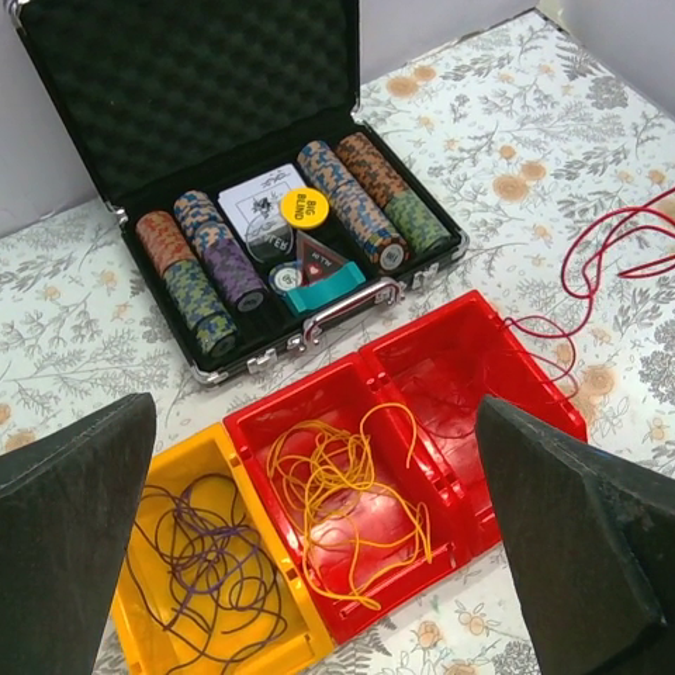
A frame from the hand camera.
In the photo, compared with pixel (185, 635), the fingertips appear higher.
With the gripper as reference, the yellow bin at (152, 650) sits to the left.
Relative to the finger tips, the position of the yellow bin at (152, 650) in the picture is lower.
